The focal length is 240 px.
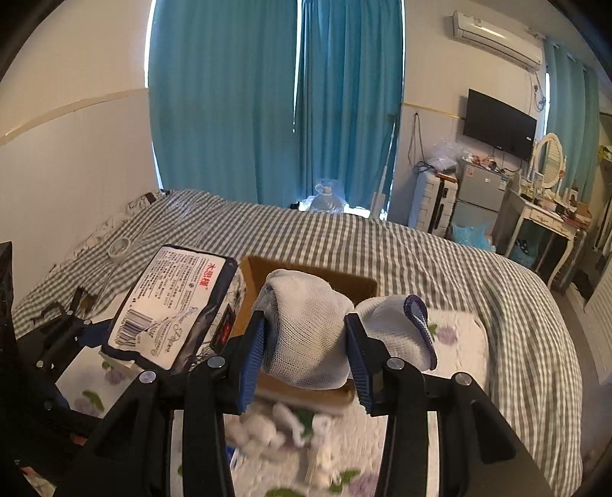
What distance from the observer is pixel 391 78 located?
1534 millimetres

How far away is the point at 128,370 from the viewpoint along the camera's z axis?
0.381 feet

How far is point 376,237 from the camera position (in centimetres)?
57.7

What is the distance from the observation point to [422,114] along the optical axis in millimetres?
1550

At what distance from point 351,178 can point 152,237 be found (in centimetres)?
192.3

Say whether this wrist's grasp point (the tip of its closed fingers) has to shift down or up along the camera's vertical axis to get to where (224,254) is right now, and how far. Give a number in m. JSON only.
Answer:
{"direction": "up", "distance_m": 0.044}

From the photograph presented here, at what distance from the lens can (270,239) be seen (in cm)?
59.5

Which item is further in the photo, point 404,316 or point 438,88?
point 438,88

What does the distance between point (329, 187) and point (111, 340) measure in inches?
65.88

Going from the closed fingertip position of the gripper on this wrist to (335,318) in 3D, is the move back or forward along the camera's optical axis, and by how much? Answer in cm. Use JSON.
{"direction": "back", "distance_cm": 1.9}

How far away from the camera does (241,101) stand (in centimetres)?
120.6

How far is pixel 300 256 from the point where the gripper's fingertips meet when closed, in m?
0.415

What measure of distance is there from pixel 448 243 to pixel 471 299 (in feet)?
0.718

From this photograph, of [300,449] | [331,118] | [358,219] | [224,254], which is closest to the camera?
[300,449]

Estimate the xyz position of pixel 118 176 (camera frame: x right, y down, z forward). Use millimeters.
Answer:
(-685, -294, 626)

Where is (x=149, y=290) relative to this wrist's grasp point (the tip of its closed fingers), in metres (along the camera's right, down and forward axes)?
(-0.119, -0.011, 0.020)

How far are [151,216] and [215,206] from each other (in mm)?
250

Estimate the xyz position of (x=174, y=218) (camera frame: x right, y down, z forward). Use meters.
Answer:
(-0.437, -0.128, 0.701)

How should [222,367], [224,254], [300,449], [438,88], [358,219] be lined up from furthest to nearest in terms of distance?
1. [438,88]
2. [358,219]
3. [224,254]
4. [300,449]
5. [222,367]

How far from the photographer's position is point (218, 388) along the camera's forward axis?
0.066 meters

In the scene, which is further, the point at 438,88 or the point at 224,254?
the point at 438,88

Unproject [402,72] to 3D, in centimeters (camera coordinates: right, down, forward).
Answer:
(85.2, -161.1, 146.1)

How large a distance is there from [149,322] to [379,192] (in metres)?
2.138

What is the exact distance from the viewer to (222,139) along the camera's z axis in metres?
1.198

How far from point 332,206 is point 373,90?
1.188 m

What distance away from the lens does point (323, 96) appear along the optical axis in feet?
5.960

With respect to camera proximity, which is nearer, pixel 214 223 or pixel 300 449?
pixel 300 449
